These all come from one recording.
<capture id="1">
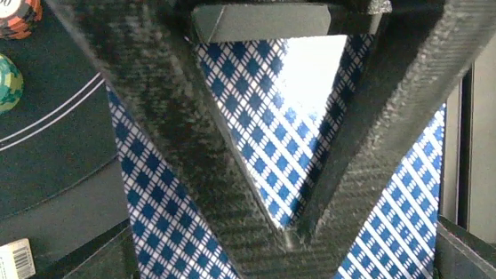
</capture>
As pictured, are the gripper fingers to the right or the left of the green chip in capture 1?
Right
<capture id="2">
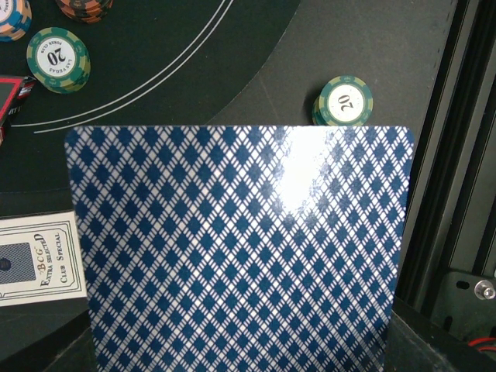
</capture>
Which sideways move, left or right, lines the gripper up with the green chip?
Right
